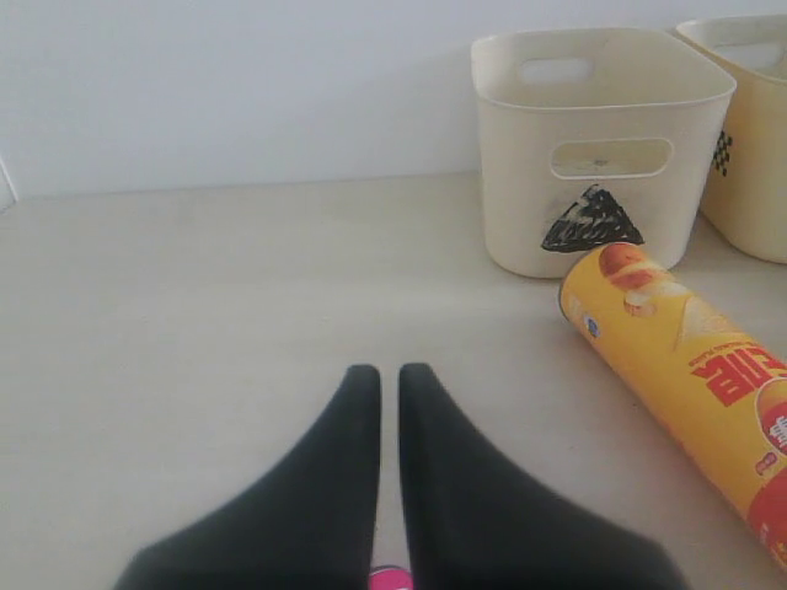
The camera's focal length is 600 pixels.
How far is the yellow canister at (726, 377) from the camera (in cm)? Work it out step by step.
Physical size ≈ 6.2 cm
Edge pixels: (666, 429), (763, 347)
Size in the image = √((763 − 666)² + (429 − 347)²) = 127 px
Distance = focal length × physical size / size in the image = 600 × 6.2 / 127 = 29.3 cm
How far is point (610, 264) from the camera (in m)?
0.379
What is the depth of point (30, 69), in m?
0.626
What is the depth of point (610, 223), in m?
0.447
